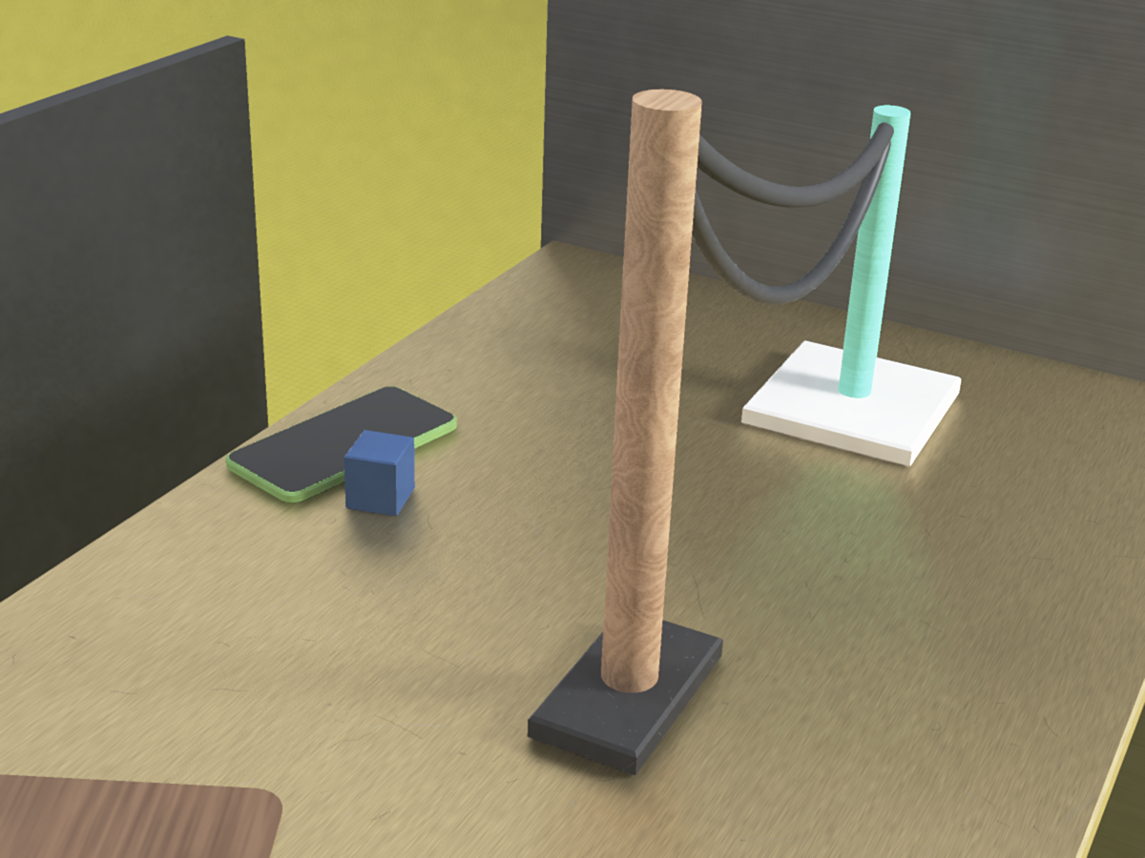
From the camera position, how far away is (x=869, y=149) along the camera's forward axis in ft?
3.34

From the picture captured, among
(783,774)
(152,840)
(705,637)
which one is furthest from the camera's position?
(705,637)

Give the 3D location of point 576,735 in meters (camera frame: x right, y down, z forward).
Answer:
(0.002, 0.151, 0.804)

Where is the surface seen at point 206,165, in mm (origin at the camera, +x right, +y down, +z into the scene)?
(-335, -242, 1496)

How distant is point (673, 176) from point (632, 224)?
30 mm

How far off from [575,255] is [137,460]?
46.6cm

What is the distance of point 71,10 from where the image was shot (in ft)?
14.39

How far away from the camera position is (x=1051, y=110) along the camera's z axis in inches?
45.37

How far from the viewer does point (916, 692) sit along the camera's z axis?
86.6 cm

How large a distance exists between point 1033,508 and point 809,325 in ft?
0.94

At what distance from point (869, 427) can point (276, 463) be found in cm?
39.2

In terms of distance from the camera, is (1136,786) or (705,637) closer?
(705,637)

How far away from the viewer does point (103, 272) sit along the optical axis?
1410mm

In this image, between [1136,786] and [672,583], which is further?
[1136,786]

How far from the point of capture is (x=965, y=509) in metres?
1.03

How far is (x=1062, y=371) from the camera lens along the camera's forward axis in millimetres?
1212

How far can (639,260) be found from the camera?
28.38 inches
